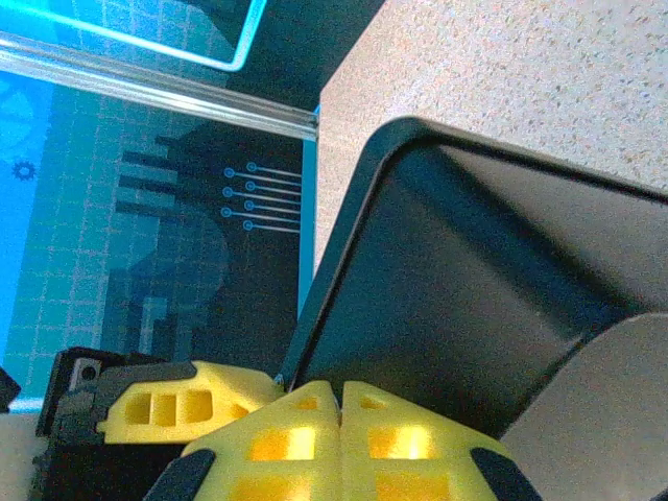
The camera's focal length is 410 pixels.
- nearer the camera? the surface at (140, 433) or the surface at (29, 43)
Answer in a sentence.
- The surface at (140, 433) is closest.
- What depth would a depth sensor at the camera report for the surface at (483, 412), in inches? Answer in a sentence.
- The depth is 3.4 inches.
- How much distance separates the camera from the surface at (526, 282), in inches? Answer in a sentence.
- It's roughly 3.2 inches from the lens.
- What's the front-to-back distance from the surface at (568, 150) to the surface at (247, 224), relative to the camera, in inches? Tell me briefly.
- About 18.1 inches.
